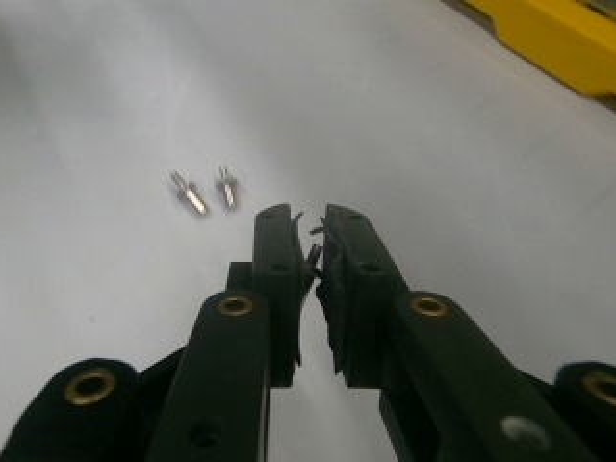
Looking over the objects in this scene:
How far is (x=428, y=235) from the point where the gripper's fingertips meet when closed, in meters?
0.068

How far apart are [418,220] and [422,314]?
0.099 m

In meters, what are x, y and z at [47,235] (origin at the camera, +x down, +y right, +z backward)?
(0.002, -0.101, -0.155)

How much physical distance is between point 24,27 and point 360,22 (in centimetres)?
18.1

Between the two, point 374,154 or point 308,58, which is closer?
point 374,154

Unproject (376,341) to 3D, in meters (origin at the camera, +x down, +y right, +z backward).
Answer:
(0.021, 0.013, -0.081)

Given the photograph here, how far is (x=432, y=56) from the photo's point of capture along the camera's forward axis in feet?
0.698

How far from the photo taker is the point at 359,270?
3.14 inches

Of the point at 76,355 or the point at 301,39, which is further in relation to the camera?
the point at 301,39

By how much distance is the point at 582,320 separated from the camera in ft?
0.494

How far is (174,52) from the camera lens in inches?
8.15

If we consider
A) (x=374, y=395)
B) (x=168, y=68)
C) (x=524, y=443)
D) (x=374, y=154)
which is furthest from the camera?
(x=168, y=68)

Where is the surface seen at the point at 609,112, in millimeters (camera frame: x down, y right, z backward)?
(-53, 135, -198)

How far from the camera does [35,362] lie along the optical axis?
5.20 inches

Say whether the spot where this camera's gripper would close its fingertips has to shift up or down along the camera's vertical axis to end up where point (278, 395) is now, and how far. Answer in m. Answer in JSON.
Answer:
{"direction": "down", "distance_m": 0.046}

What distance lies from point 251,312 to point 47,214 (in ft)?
0.429

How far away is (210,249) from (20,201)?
8.3 centimetres

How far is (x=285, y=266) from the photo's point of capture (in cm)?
8.2

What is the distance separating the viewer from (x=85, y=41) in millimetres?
209

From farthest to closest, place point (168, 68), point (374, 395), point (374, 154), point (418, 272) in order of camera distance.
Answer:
point (168, 68), point (374, 154), point (418, 272), point (374, 395)

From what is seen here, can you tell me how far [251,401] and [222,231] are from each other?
0.369ft

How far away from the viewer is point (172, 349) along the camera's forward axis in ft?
0.449

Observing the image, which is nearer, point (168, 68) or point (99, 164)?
point (99, 164)

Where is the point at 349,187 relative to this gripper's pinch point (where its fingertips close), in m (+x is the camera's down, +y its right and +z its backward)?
(-0.024, 0.017, -0.060)

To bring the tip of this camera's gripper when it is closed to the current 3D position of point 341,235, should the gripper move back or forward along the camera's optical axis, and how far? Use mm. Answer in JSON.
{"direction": "back", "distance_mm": 19}

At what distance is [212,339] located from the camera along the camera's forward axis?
64 millimetres

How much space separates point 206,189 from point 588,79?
17.4 cm
